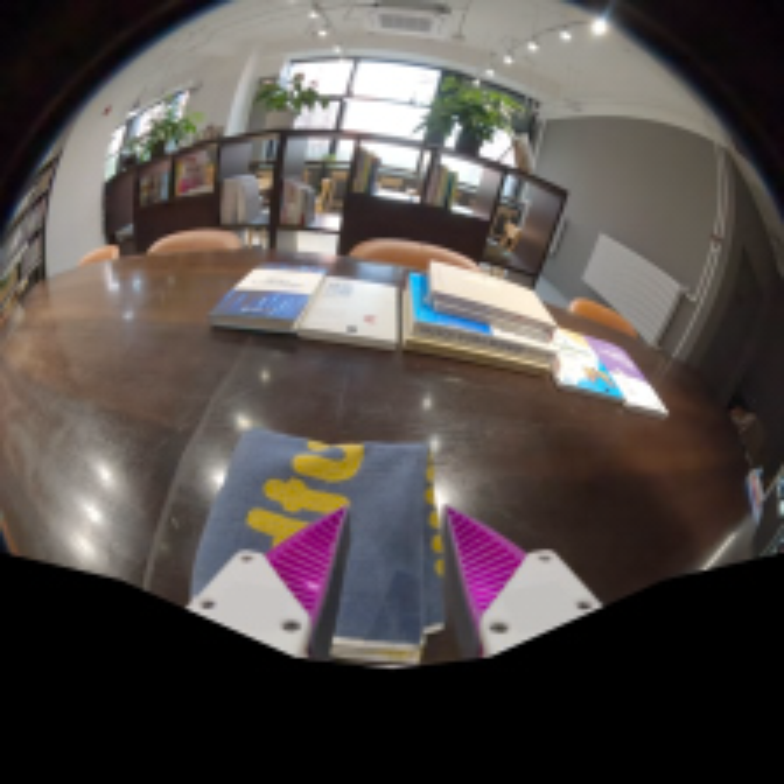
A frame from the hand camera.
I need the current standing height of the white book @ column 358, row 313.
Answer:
2.1 centimeters.
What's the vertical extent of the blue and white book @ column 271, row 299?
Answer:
3.4 centimeters.
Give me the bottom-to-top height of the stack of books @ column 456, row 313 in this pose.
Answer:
8.9 centimeters.
